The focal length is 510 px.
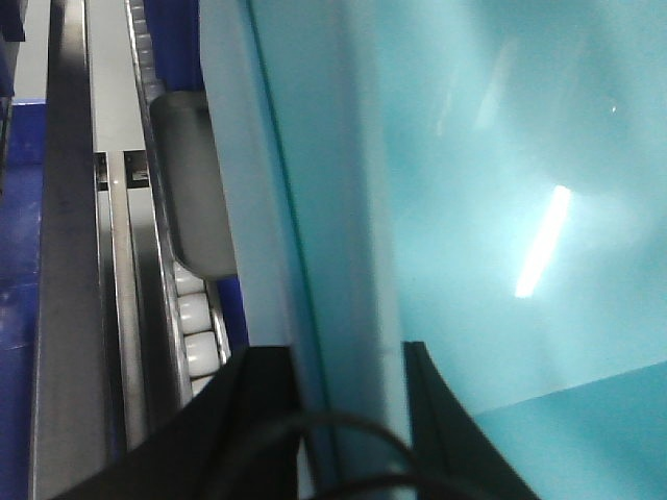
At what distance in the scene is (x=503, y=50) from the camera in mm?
223

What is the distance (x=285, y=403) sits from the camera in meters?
0.088

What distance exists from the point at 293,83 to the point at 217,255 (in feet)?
1.180

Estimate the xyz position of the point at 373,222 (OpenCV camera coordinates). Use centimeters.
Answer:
(0.7, -0.1, 7.2)

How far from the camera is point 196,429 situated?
77 millimetres

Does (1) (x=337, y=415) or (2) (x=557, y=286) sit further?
(2) (x=557, y=286)

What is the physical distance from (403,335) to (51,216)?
30.4 cm

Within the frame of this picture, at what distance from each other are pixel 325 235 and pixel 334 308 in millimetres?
12

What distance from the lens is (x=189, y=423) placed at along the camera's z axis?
0.258 feet

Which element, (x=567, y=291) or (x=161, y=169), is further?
(x=161, y=169)

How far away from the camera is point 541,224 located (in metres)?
0.223

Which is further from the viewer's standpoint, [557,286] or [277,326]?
[557,286]

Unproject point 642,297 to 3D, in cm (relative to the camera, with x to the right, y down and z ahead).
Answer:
(14.5, 3.1, 23.2)

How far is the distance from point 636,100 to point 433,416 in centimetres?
20.9

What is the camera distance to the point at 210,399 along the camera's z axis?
0.279ft

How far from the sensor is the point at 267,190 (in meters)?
0.101

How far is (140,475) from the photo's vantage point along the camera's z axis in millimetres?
67

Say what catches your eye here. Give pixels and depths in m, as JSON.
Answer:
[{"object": "grey metal track", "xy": [63, 261], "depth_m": 0.371}]
